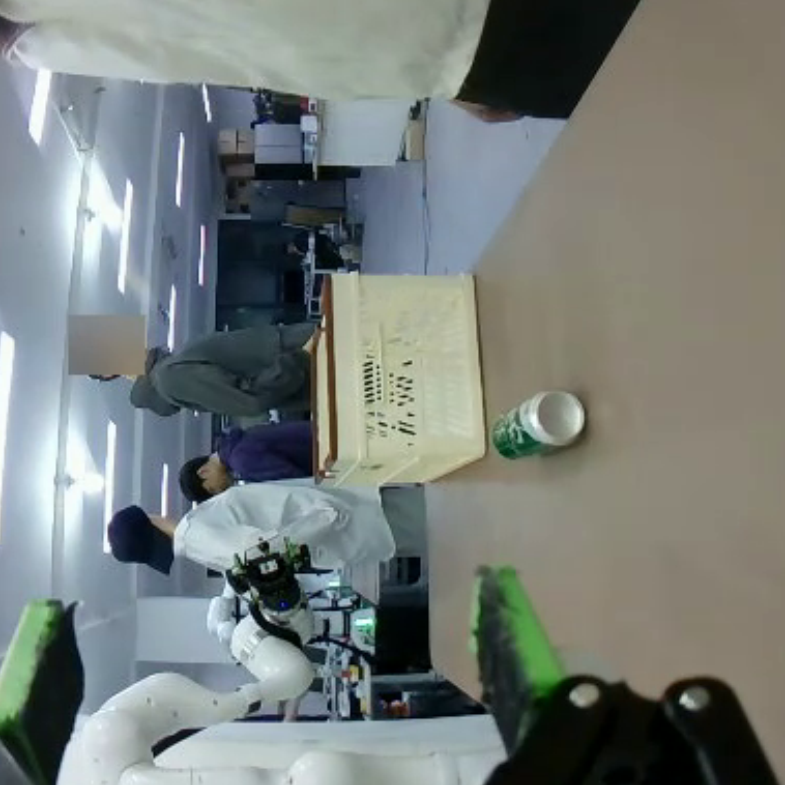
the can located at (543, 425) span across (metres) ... 0.050
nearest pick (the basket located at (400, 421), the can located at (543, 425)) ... can
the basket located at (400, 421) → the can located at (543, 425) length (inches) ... 12.8
